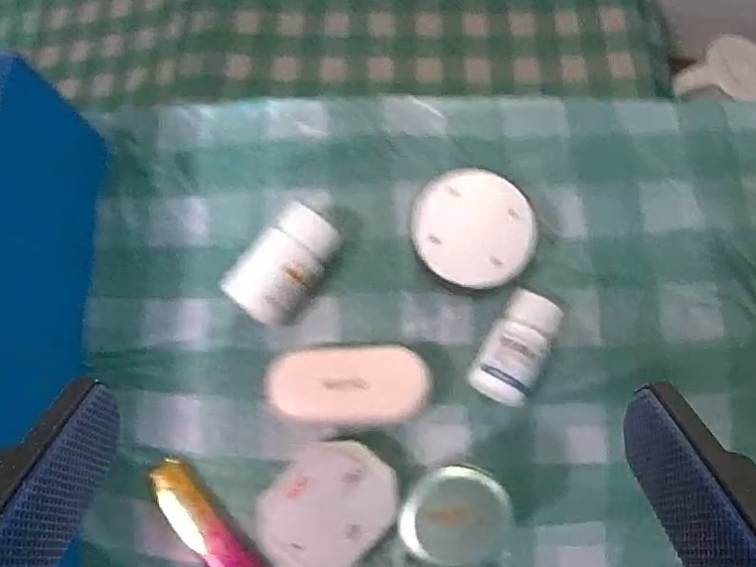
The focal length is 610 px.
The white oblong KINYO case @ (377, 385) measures 36 mm across.
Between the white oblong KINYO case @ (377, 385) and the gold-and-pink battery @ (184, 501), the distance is 116 mm.
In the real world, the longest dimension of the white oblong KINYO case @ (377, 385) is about 76 mm.
